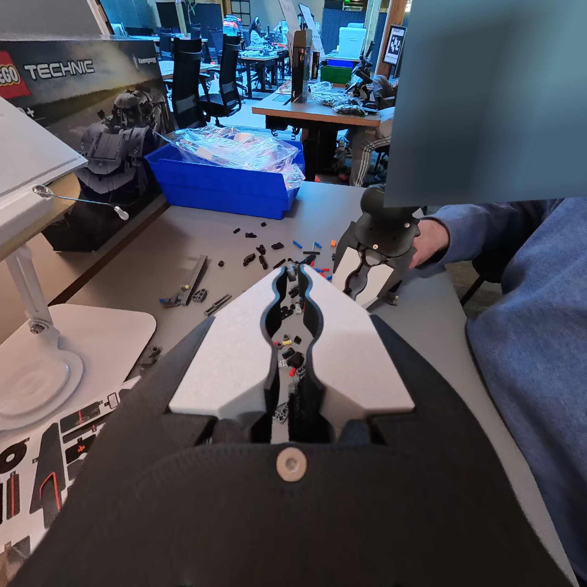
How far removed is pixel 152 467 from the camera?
0.049 m

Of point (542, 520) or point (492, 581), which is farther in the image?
point (542, 520)

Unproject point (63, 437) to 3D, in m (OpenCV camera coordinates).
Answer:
(-0.219, 0.137, 0.234)

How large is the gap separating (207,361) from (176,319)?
299 mm

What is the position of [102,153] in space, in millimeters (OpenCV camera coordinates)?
(-328, -240, 424)

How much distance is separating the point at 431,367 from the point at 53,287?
1.648ft

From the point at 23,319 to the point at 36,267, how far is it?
0.118 m

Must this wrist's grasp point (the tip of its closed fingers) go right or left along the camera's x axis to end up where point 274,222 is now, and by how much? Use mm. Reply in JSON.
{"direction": "left", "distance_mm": 41}

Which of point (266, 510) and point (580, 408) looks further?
point (580, 408)

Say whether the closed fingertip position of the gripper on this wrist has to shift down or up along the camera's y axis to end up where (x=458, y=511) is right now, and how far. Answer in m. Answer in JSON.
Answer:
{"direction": "down", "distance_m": 0.054}

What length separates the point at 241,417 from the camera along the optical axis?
0.068m

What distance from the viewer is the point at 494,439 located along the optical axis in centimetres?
25.4

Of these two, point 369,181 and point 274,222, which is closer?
point 274,222

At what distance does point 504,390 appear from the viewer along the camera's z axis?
0.867ft

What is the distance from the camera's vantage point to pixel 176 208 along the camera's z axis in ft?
1.807

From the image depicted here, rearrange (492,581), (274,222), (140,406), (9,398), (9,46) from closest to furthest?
(492,581) < (140,406) < (9,398) < (9,46) < (274,222)

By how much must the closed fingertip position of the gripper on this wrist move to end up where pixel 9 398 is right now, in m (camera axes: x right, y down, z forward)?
(-0.288, 0.122, 0.098)

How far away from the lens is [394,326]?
0.350 m

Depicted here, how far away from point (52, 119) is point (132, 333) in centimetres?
31.8

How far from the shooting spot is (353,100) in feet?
5.120

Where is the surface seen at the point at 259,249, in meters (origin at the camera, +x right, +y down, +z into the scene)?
(-0.063, -0.082, 0.456)

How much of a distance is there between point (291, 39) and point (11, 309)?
199.6cm

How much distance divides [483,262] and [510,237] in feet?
0.193

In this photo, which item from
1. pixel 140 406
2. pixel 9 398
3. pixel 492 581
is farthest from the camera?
pixel 9 398

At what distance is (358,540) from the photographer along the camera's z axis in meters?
0.040

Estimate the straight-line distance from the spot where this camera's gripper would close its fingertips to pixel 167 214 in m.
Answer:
0.495

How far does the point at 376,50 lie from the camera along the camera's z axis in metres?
4.633
